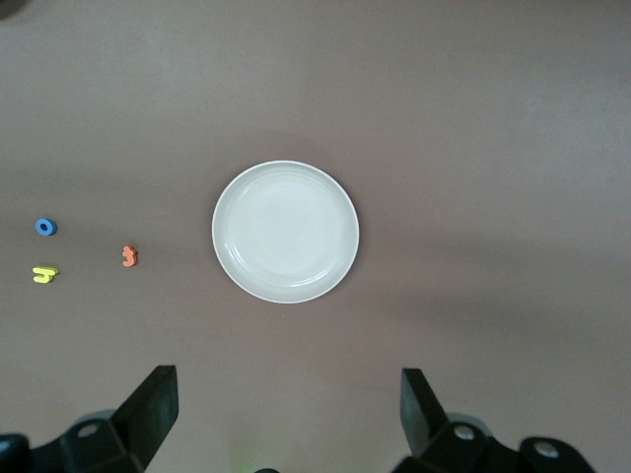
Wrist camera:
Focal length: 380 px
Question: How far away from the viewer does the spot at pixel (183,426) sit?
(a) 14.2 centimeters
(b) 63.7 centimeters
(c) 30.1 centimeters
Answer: b

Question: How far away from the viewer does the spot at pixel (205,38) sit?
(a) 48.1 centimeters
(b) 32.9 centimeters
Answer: a

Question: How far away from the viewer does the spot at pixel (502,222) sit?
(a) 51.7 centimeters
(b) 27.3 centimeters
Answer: a

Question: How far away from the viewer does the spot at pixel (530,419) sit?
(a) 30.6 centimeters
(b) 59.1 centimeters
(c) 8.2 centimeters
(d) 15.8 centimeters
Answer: b

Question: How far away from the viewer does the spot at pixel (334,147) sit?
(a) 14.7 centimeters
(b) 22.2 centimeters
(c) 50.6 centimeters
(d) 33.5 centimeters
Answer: c

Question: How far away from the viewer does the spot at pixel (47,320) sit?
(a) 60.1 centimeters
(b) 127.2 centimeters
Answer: a

